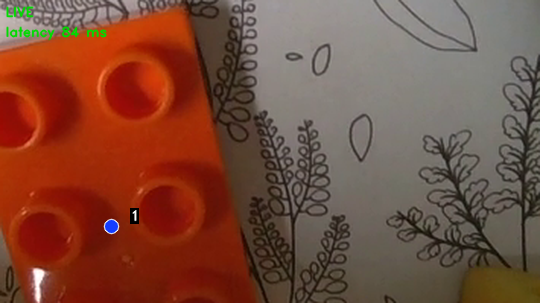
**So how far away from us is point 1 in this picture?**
I'd say 7.9 centimetres.

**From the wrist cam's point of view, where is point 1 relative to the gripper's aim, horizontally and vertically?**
You'd go 1.3 centimetres left and 2.0 centimetres up.

